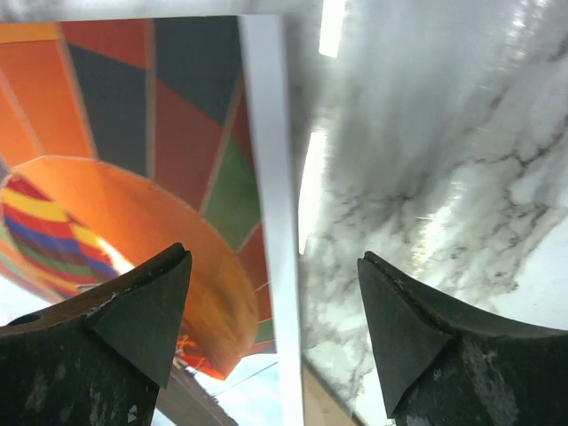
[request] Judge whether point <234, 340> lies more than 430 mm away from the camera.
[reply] no
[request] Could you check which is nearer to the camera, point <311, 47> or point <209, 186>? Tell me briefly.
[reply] I'd say point <311, 47>.
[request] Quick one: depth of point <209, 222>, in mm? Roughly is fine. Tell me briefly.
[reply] Somewhere near 188 mm.
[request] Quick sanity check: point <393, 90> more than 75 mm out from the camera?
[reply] yes
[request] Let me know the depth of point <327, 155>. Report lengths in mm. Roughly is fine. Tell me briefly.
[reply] About 152 mm from the camera.
